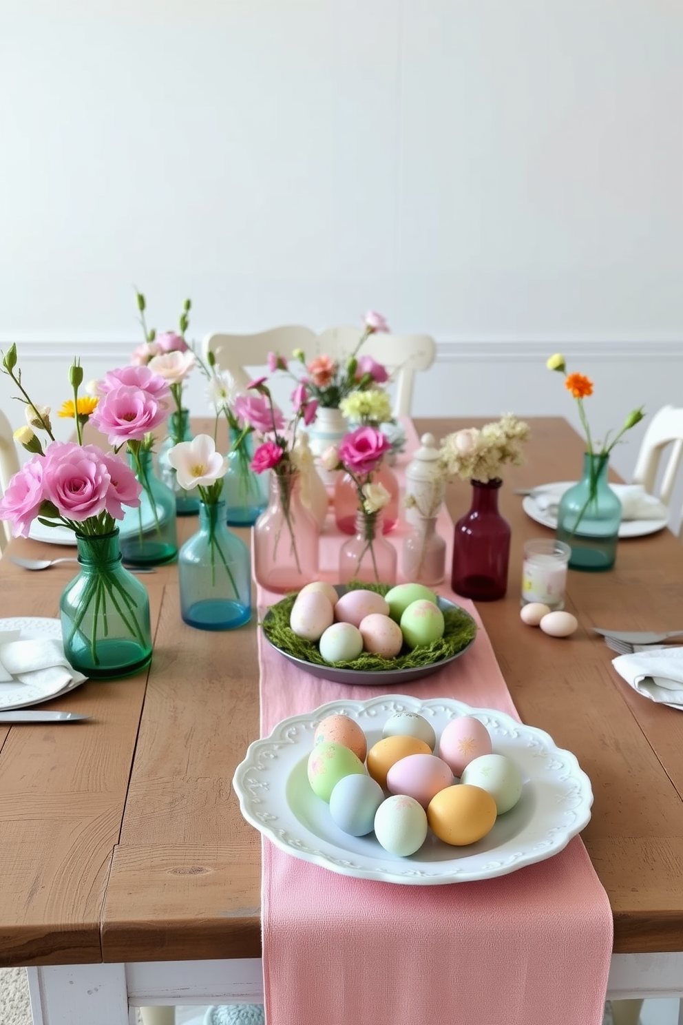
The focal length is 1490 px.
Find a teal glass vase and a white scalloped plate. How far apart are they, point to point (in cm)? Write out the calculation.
Teal glass vase: at (104, 613), depth ~ 149.1 cm
White scalloped plate: at (435, 860), depth ~ 123.6 cm
Gap across the image ~ 36.6 cm
Depth gap = 149.1 - 123.6 = 25.5 cm
Distance = sqrt(gap across the image**2 + depth gap**2) = sqrt(36.6**2 + 25.5**2) = 44.6 cm
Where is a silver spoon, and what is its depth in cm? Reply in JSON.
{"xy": [67, 560], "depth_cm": 178.5}
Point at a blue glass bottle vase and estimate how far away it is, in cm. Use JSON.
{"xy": [214, 574], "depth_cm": 160.0}
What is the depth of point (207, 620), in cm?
161.0
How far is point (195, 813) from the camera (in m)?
1.305
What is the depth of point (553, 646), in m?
1.582
